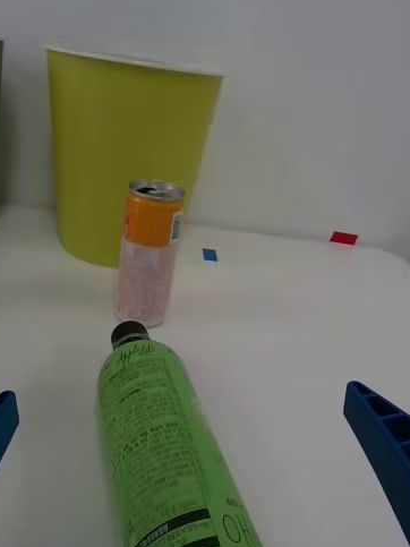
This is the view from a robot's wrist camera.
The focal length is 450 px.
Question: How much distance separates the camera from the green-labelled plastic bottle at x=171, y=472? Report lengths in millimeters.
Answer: 218 millimeters

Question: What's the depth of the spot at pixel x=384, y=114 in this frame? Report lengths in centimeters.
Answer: 65.2 centimeters

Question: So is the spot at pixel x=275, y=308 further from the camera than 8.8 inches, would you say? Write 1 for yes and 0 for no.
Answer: 1

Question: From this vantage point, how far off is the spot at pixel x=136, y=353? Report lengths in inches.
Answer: 11.6 inches

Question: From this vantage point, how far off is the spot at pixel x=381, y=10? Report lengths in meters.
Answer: 0.582 meters

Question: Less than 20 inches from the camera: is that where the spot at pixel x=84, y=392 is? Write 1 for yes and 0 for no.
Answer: 1

